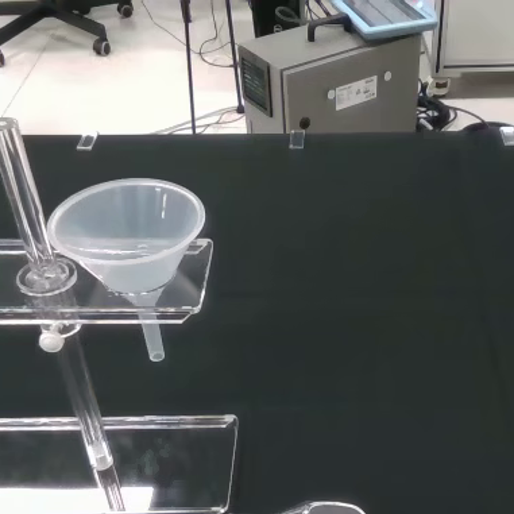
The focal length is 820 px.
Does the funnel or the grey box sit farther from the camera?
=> grey box
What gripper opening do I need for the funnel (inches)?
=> 3
